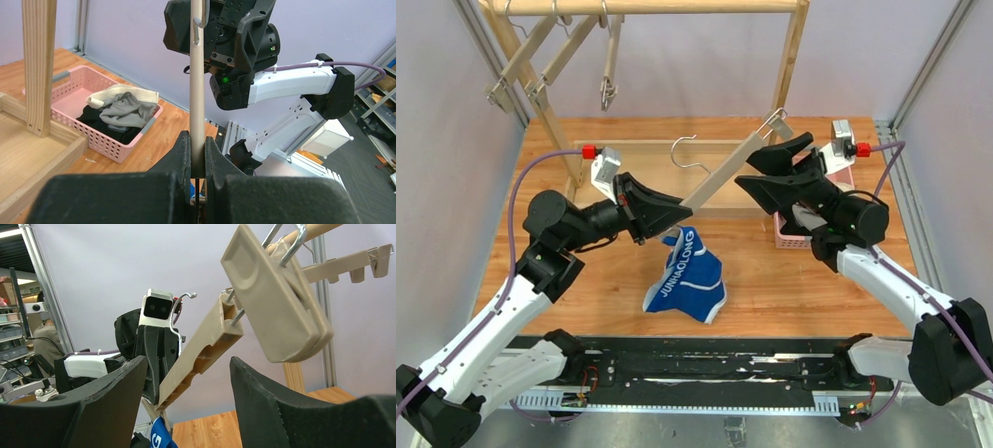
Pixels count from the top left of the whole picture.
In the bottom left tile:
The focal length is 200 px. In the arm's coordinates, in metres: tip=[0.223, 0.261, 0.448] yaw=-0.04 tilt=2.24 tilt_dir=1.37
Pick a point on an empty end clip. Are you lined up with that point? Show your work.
Empty end clip: pixel (275, 303)
Where the gripper would land if lowered vertically: (188, 361)
Gap right in the image ≈ 0.041 m
Gap up in the image ≈ -0.074 m (measured parallel to the ground, though from here the point appears above the landing spot)
Image right, in the arm's axes = (cos(yaw), sin(yaw)) = (cos(-0.04), sin(-0.04)) = (0.999, -0.040)
Image up, in the arm's axes = (-sin(yaw), cos(yaw)) = (0.040, 0.999)
Move = gap right * image right + gap up * image up = 0.041 * (0.999, -0.040) + (-0.074) * (0.040, 0.999) = (0.038, -0.076) m
Target = tip + move = (0.223, 0.261) + (0.038, -0.076) = (0.261, 0.185) m
Length of the move = sqrt(0.038^2 + (-0.076)^2) = 0.085 m
Lined up (within 0.02 m)? 0.085 >= 0.02, so no
